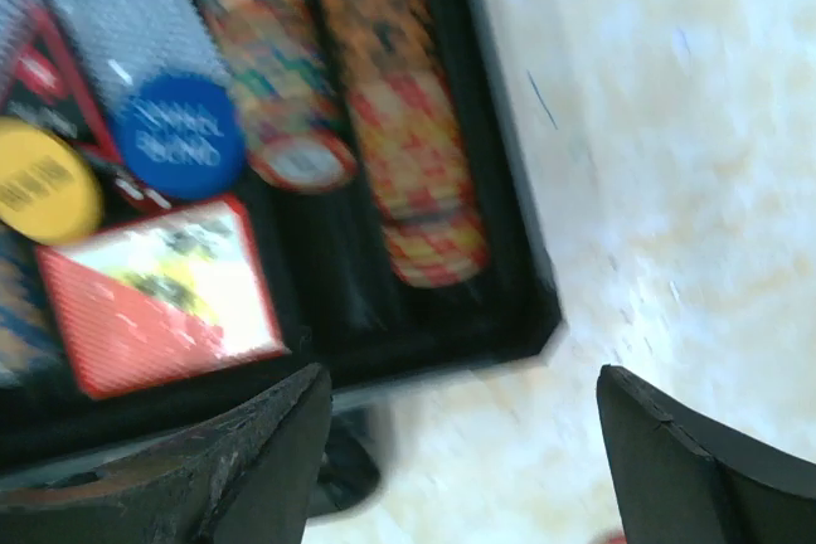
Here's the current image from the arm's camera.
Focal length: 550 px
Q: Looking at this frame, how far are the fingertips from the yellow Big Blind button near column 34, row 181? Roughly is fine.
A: 200 millimeters.
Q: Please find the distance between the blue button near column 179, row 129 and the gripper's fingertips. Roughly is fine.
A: 161 millimeters.
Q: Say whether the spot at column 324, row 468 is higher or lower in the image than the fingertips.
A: Lower.
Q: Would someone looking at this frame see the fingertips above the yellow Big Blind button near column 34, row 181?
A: No.
